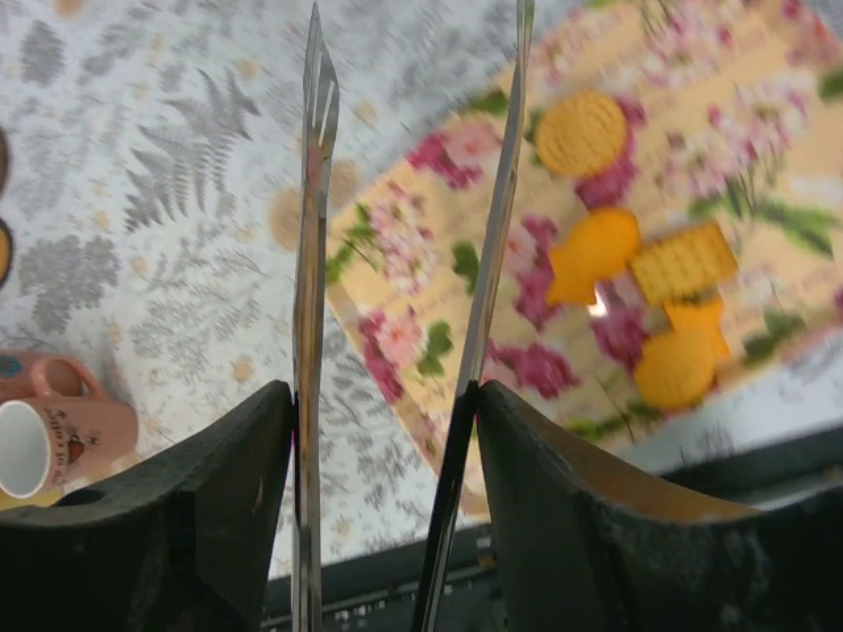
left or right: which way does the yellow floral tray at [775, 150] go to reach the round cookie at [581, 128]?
Left.

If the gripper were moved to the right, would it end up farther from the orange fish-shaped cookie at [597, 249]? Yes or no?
No.

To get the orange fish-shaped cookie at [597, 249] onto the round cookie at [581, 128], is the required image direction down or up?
Up.

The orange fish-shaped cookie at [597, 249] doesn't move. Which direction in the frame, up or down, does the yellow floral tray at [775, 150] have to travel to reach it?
Down.

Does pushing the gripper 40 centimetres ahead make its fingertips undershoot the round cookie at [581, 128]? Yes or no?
No.

